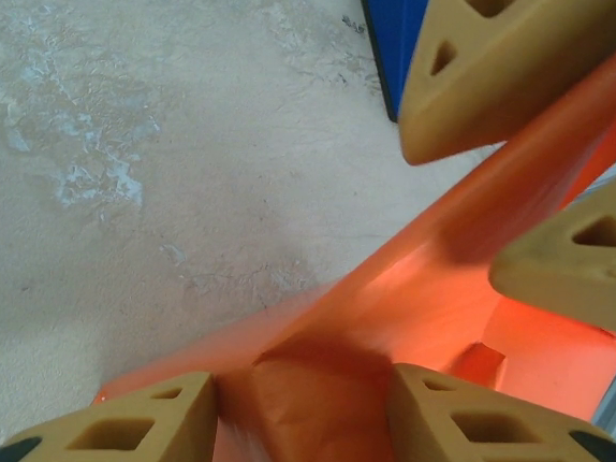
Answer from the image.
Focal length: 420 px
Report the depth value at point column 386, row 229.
Roughly 13.3 inches.
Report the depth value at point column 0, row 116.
Roughly 7.7 inches.
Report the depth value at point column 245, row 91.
Roughly 11.5 inches.
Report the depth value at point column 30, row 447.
Roughly 2.4 inches.
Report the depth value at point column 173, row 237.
Roughly 9.0 inches.
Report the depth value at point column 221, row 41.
Roughly 11.5 inches.
